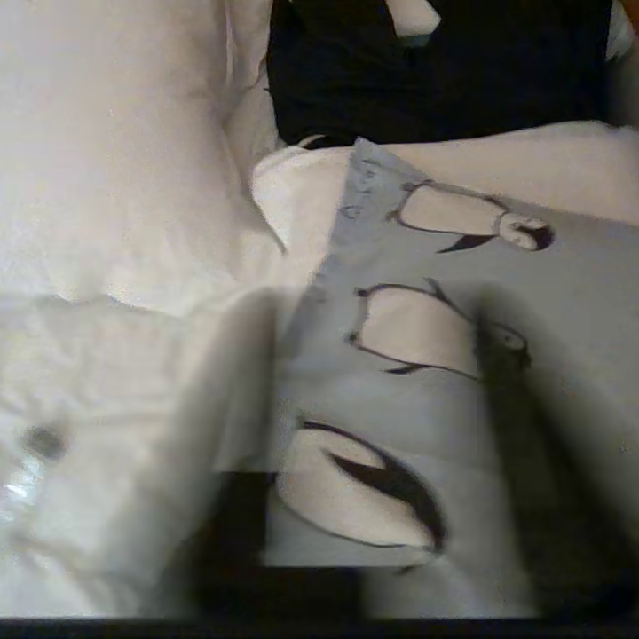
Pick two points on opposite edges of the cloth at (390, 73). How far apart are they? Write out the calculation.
Actual size ≈ 50.1 cm
Edge pixels: (268, 73), (604, 73)
Apparent size = 604 - 268 = 336 px
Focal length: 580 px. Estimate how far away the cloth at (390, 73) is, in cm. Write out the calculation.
Distance = focal length * actual size / apparent size = 580 * 50.1 / 336 = 86.5 cm
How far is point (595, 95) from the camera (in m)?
0.85
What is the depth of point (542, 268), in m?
0.43
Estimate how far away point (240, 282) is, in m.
0.70
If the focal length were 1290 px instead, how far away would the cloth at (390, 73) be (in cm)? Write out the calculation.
Distance = focal length * actual size / apparent size = 1290 * 50.1 / 336 = 192.3 cm
